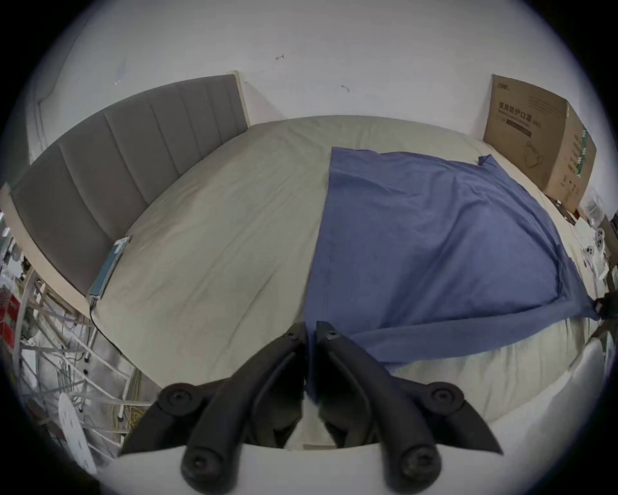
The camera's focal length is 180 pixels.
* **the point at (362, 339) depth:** 140 millimeters
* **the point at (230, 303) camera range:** 182 millimeters
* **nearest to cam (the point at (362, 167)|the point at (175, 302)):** the point at (175, 302)
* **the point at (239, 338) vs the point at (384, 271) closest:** the point at (239, 338)
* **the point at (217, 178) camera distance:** 411 millimeters
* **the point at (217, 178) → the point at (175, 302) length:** 341 millimeters
